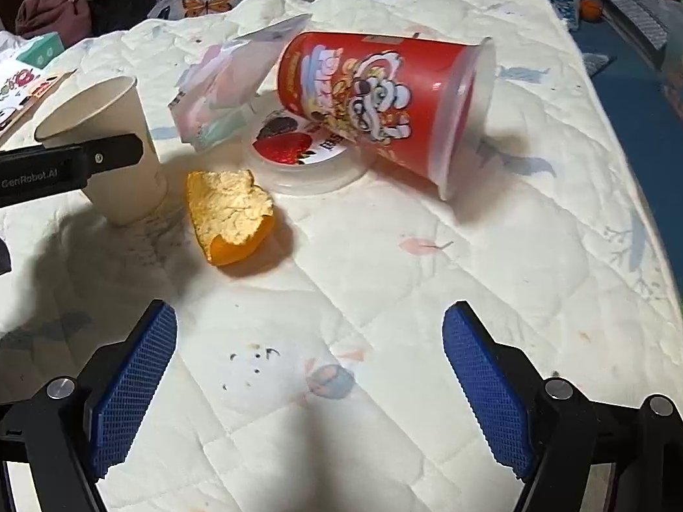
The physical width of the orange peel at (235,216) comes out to 4.7cm.
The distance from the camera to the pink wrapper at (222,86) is 21.2cm.
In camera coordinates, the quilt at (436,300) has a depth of 18.3cm.
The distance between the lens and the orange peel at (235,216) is 21.4cm.
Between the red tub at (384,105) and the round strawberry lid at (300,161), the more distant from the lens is the round strawberry lid.
